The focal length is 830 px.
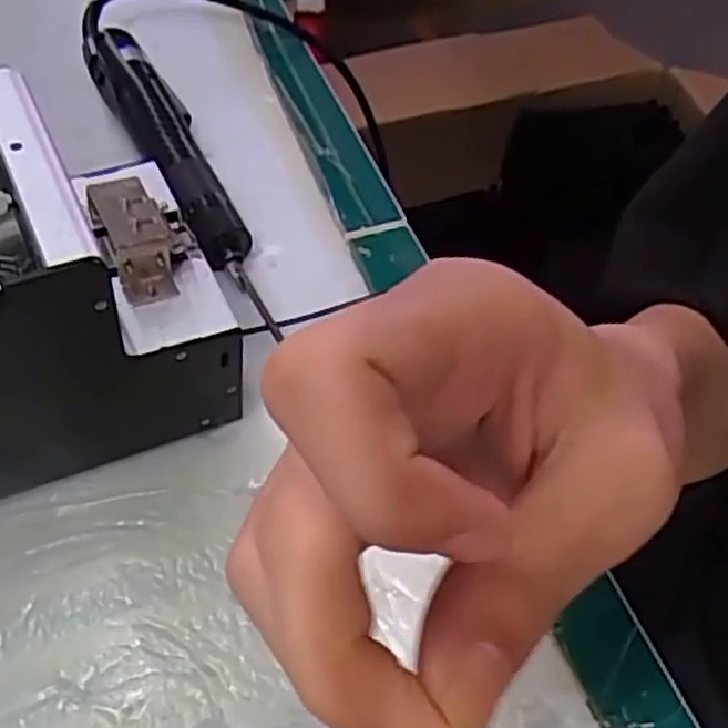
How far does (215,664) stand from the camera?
1.192 ft

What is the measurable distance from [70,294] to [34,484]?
0.129 meters

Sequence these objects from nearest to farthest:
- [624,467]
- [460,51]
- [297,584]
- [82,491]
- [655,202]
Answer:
[297,584], [624,467], [655,202], [82,491], [460,51]

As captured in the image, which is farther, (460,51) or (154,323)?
(460,51)

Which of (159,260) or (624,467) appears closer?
(624,467)

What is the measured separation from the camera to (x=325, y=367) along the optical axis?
0.116 meters

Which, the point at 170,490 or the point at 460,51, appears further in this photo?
the point at 460,51

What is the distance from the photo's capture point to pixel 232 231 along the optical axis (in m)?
0.489

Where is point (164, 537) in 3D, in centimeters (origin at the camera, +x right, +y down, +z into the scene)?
(-10.0, 8.7, 39.9)

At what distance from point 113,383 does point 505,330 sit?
27.1 centimetres

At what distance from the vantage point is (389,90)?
4.081ft

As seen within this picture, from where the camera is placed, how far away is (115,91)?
1.808 ft

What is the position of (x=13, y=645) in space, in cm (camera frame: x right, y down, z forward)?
(-16.1, 12.9, 35.8)

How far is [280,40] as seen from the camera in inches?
25.31

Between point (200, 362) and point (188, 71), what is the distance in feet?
0.943

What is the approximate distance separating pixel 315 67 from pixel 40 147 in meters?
0.336

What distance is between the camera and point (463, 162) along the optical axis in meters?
1.216

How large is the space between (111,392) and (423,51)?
1.000 meters

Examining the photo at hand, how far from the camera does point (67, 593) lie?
37.6 cm

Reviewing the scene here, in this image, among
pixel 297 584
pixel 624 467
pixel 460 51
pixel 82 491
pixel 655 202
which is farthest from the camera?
pixel 460 51

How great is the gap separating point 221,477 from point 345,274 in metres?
0.156

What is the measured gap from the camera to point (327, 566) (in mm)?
122

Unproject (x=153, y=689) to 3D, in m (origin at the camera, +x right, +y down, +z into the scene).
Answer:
(-0.095, 0.147, 0.353)
